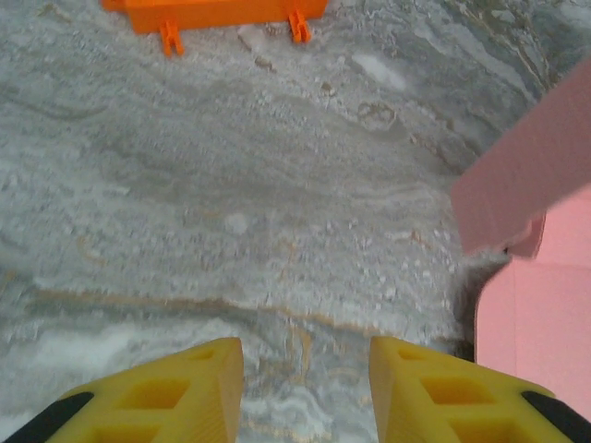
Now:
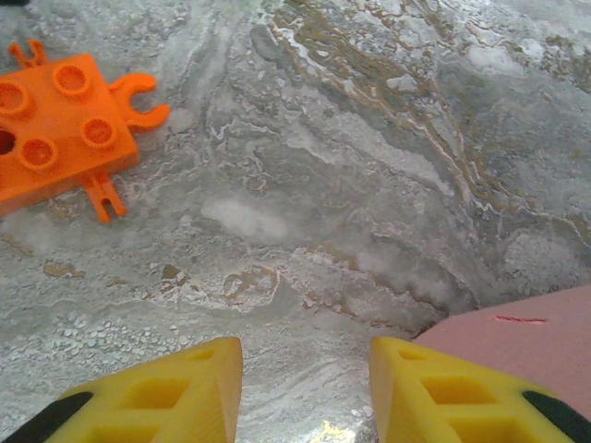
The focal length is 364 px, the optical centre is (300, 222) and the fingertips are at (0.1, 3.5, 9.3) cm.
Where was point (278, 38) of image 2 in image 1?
out of view
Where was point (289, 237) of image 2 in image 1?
[406, 91]
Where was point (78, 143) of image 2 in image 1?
out of view
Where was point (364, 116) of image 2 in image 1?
[471, 30]
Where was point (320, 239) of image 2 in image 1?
[428, 100]
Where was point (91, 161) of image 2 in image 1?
out of view
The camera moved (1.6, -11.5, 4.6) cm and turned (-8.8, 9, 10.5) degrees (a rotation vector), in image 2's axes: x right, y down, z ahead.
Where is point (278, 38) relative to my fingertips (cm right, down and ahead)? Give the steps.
In image 1: out of view, so can't triangulate
Depth ≈ 14.7 cm
Right of the camera = (x − centre x) × depth / focal length = (278 − 300) × 14.7 / 364 = -0.9 cm
Down from the camera = (y − centre y) × depth / focal length = (38 − 222) × 14.7 / 364 = -7.4 cm
From the fingertips = (right, down, depth) − fingertips = (-0.9, -7.4, 14.7) − (0.1, 3.5, 9.3) = (-1.0, -10.9, 5.4) cm
Between the fingers? no
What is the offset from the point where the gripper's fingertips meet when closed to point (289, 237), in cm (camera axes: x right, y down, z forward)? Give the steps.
In image 1: (406, 91)
Lens distortion: small
With the camera's turn undone = (406, 91) rotated by (8.8, -9, -10.5) degrees = (320, 16)
Shift in y = 16 − 237 = -221 px
Pixels from centre = 16 − 222 = -206 px
Depth = (focal length × move down − pixels from centre × move ahead) / shift = (364 × (-11.5) − (-206) × 4.6) / (-221) = (-4186 − (-947.6)) / (-221) = -3238.4 / (-221) = 14.7 cm
Right of the camera = (x − centre x) × depth / focal length = (289 − 300) × 14.7 / 364 = -0.4 cm
Down from the camera = (y − centre y) × depth / focal length = (237 − 222) × 14.7 / 364 = 0.6 cm
From the fingertips = (right, down, depth) − fingertips = (-0.4, 0.6, 14.7) − (0.1, 3.5, 9.3) = (-0.5, -2.9, 5.4) cm
Between the fingers? no
